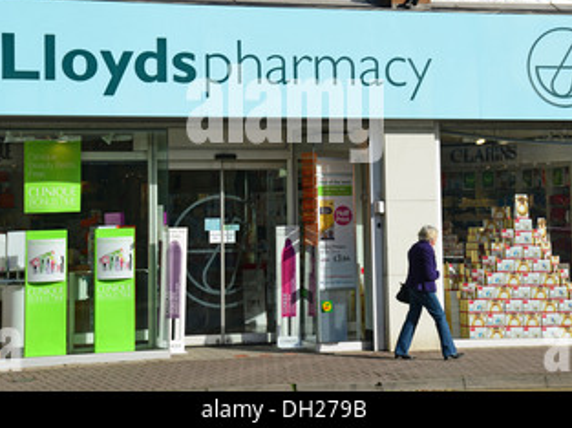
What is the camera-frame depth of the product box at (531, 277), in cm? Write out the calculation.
Edges: (519, 277), (545, 279)
True size across the line of sight: about 38.5 cm
Size in the image = sqrt((545 - 519)^2 + (279 - 277)^2) = 26 px
Focal length: about 1110 px
Depth = focal length * true size / size in the image = 1110 * 38.5 / 26 = 1643.7 cm
